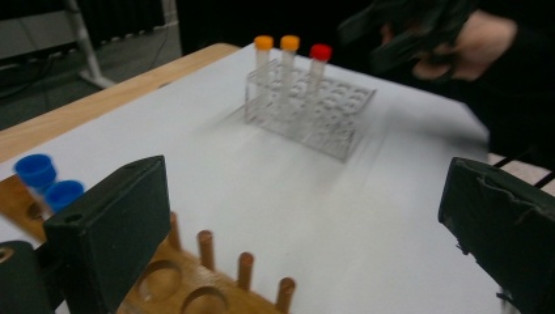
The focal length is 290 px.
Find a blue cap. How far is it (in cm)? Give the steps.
Pixel: (33, 168)
Edge pixels: (29, 156), (42, 186)
Apparent span = sqrt((42 - 29)^2 + (186 - 156)^2) = 33 px
Actual span: about 1.8 cm
Depth = focal length * actual span / apparent span = 290 * 1.8 / 33 = 15.8 cm
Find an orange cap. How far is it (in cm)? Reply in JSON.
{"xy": [289, 39], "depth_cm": 35.1}
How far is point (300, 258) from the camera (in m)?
0.257
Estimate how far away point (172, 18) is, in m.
2.588
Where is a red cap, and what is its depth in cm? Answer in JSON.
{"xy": [321, 50], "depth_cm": 31.2}
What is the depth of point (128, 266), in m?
0.069
